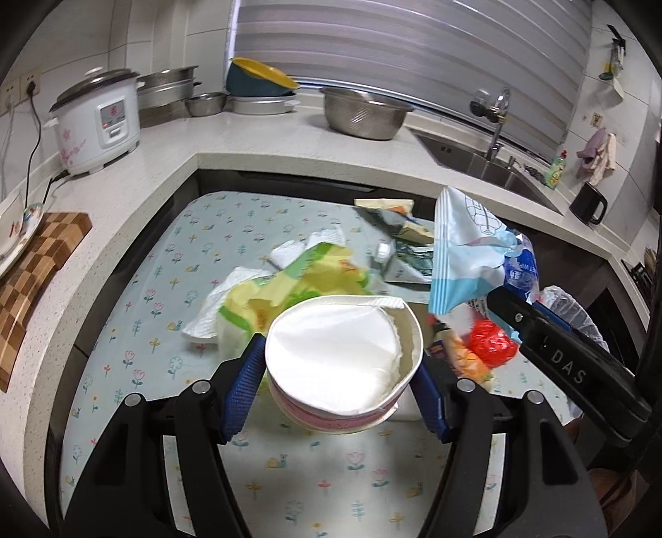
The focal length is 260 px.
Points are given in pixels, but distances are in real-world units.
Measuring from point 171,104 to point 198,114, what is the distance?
176 millimetres

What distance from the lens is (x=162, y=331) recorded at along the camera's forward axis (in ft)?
0.821

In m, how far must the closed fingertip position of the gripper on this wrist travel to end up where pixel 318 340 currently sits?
0.038

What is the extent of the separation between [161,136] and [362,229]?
61.4 cm

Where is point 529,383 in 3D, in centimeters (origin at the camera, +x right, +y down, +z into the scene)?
(27.8, 16.2, 25.1)

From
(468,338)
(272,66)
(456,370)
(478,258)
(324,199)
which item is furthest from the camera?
(272,66)

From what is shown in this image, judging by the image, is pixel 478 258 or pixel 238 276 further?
pixel 238 276

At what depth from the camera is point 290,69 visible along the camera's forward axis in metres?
0.772

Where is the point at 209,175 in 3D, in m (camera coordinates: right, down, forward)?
(-0.269, -0.205, 0.486)

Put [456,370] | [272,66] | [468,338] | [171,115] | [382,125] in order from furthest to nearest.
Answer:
[272,66] → [171,115] → [382,125] → [468,338] → [456,370]

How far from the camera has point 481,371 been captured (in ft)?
0.758

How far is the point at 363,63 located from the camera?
29.65 inches

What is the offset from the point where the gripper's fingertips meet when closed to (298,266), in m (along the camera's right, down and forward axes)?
(-0.026, -0.036, 0.072)

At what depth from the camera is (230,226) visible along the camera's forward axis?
0.402 m

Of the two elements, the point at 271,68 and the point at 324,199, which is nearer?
the point at 324,199

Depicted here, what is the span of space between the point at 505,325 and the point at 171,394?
0.304m

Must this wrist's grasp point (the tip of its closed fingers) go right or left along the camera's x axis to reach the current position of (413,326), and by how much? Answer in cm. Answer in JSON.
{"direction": "right", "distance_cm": 3.3}

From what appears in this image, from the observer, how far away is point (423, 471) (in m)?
0.179

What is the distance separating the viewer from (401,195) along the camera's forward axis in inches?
20.42

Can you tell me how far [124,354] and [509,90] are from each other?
1183 millimetres

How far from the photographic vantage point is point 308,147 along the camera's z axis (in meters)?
0.509

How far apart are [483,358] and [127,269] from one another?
19.33 inches

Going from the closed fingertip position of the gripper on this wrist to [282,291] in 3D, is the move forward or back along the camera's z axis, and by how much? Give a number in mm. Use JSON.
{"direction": "forward", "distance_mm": 54}

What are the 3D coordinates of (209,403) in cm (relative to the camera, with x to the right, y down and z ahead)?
(-3.9, 4.3, 6.6)

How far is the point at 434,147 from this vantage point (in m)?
0.877

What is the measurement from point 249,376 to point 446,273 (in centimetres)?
11.3

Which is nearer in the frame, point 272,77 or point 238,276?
point 238,276
